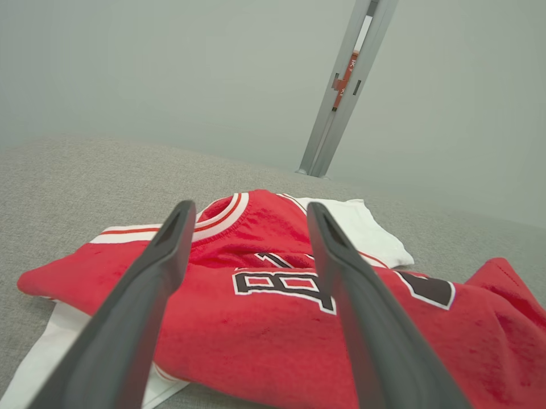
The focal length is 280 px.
What's the range from the camera to pixel (501, 72)? Measure in meters. Tell me briefly.
About 0.672m from the camera.
What's the range from the camera to pixel (432, 119)? Measure in meters. Tell me briefly.
About 0.727m from the camera.
What's the range from the camera to pixel (98, 220)? Measure in meters. Tell me briefly.
About 0.253m from the camera.
What's the range from the camera to pixel (379, 174)? Measure in meters. Tell me briefly.
About 0.810m from the camera.
What's the range from the camera to pixel (187, 25)? Measure in meters. Tell me briefly.
About 0.587m from the camera.
What's the range from the camera to pixel (366, 303)? Measure in meters. Tell me briefly.
About 0.071m from the camera.
Is the camera more than 0.3m away from pixel (538, 231)?
yes
